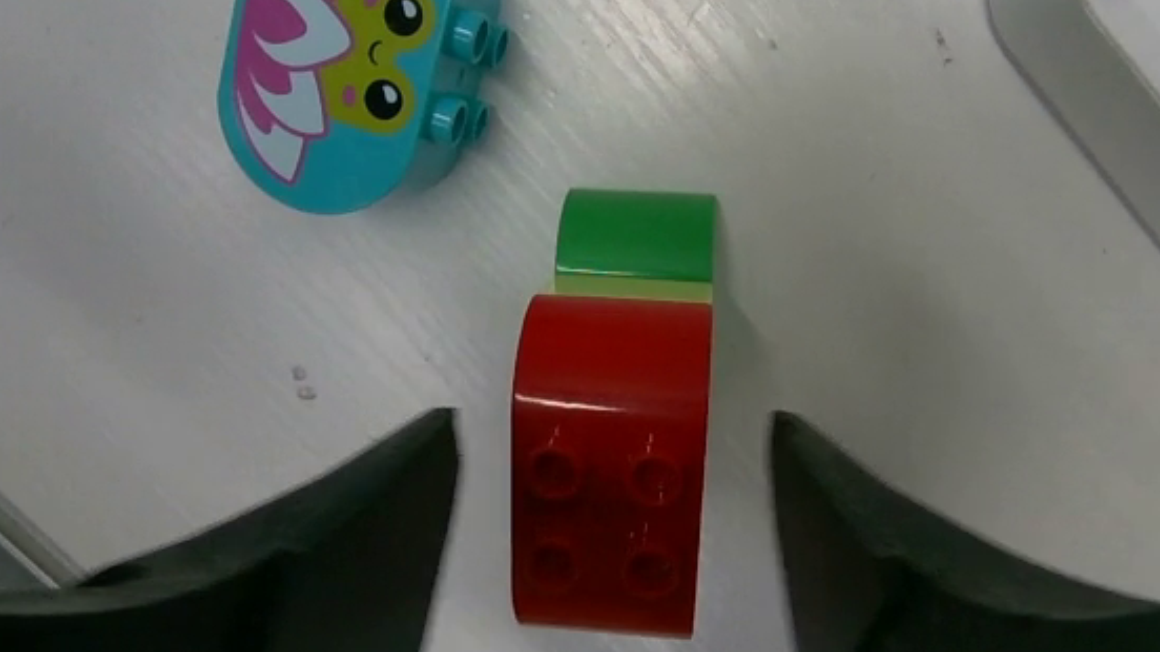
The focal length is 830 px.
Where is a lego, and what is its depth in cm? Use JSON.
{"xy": [364, 41], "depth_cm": 14.4}
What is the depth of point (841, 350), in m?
0.182
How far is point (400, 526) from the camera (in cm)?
11.7
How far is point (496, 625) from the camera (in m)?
0.205
